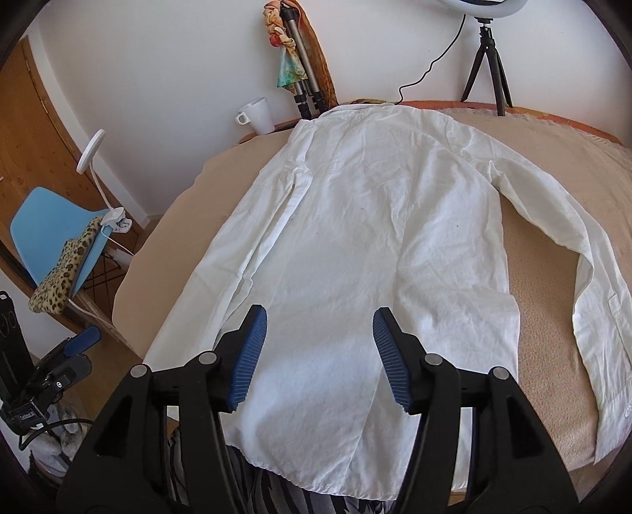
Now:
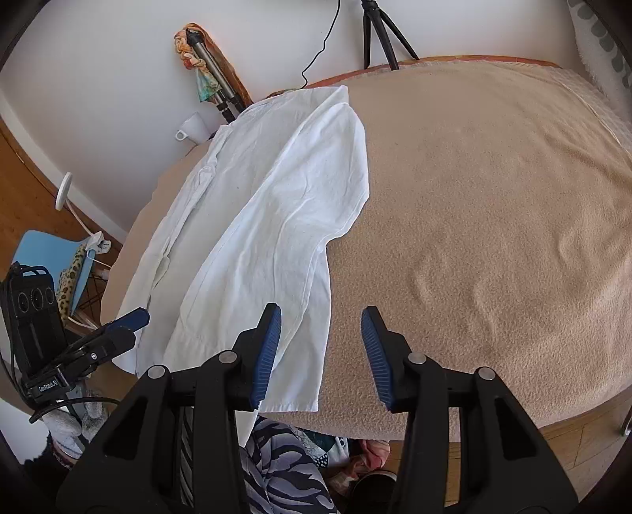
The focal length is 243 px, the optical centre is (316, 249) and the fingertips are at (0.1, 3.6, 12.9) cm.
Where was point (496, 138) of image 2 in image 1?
[603, 225]
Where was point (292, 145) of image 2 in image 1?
[429, 172]
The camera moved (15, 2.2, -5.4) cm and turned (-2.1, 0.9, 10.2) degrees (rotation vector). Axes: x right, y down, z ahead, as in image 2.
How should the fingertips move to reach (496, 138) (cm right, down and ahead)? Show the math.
Same point in image 1: (603, 225)
Lens distortion: too large to triangulate
Estimated depth ≈ 18.5 cm
Right of the camera ≈ 19.1 cm
Down from the camera ≈ -11.8 cm
From the fingertips = (right, down, depth) - fingertips = (19.1, -11.8, 18.5) - (0.1, 3.6, 12.9) = (19.0, -15.4, 5.6) cm
Between the fingers? no
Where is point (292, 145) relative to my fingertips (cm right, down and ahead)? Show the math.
Same point in image 1: (429, 172)
Lens distortion: too large to triangulate
Estimated depth ≈ 29.1 cm
Right of the camera ≈ -3.2 cm
Down from the camera ≈ -13.3 cm
From the fingertips = (right, down, depth) - fingertips = (-3.2, -13.3, 29.1) - (0.1, 3.6, 12.9) = (-3.3, -16.9, 16.2) cm
Between the fingers? no
